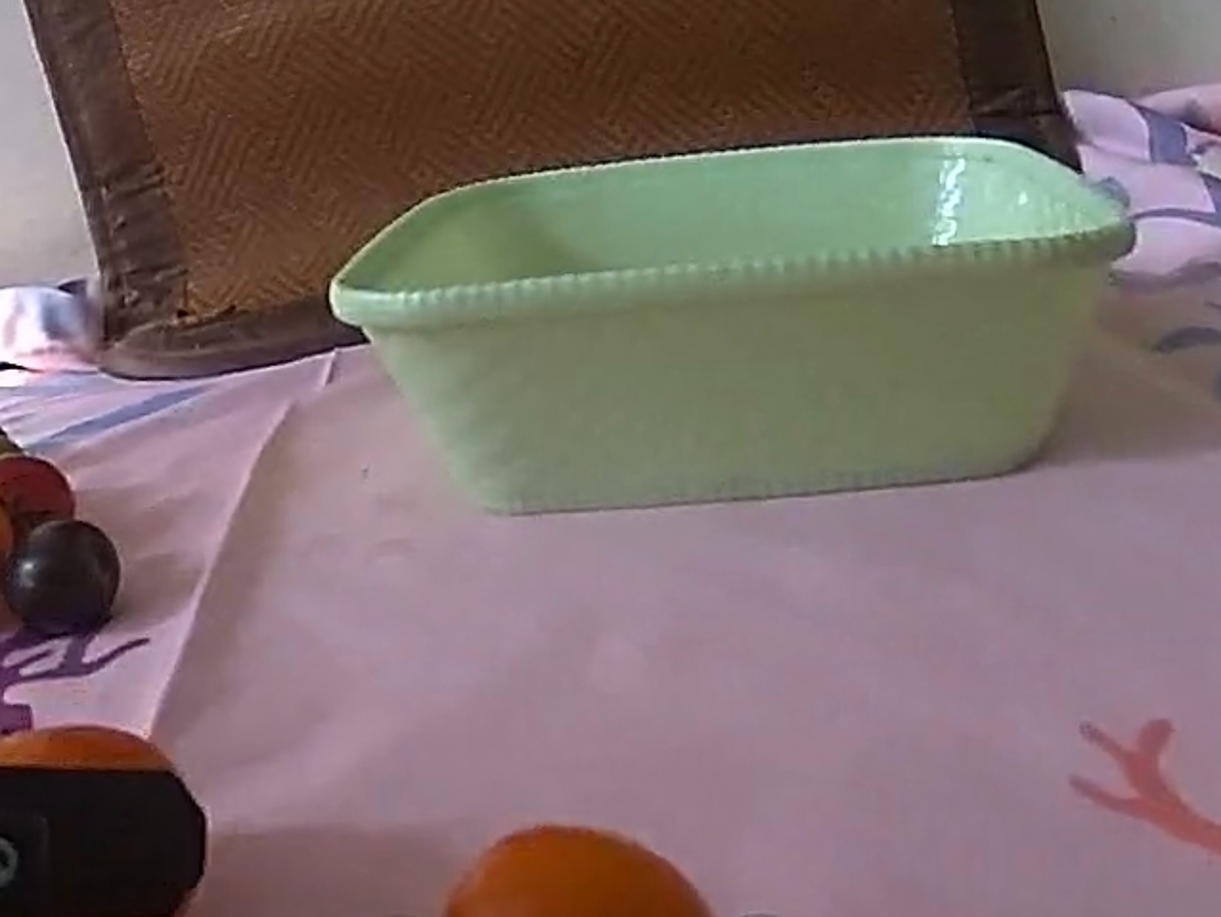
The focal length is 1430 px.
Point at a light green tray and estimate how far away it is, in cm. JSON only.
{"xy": [735, 324], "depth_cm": 27.2}
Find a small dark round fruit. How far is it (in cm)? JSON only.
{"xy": [66, 575], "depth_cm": 28.1}
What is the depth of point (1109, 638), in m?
0.231
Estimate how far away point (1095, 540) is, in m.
0.263
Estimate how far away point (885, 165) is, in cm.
40.6
